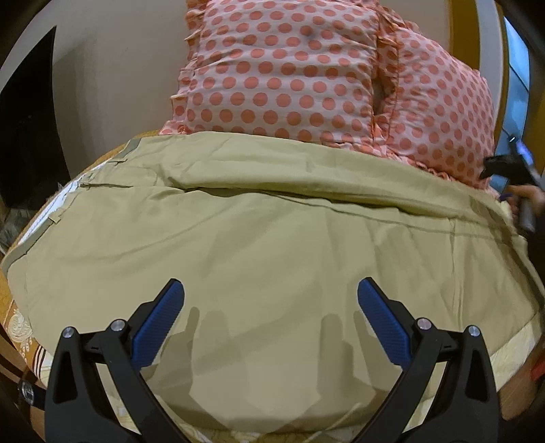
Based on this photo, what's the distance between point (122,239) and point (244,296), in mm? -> My estimate is 144 millimeters.
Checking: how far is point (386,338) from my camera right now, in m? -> I'd say 0.070 meters.
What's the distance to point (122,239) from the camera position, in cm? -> Maybe 18.0 centimeters.
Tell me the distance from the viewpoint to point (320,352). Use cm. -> Close to 11.5 centimeters.
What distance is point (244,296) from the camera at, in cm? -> 14.7 centimeters from the camera.
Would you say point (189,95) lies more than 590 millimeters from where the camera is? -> No
